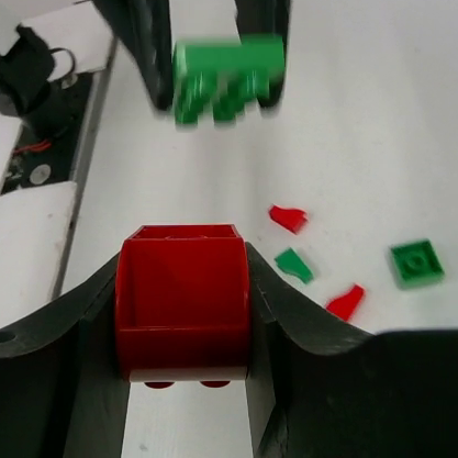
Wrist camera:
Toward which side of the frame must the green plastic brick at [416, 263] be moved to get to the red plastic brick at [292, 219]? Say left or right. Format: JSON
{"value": "left"}
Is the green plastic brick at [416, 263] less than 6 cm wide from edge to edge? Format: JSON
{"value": true}
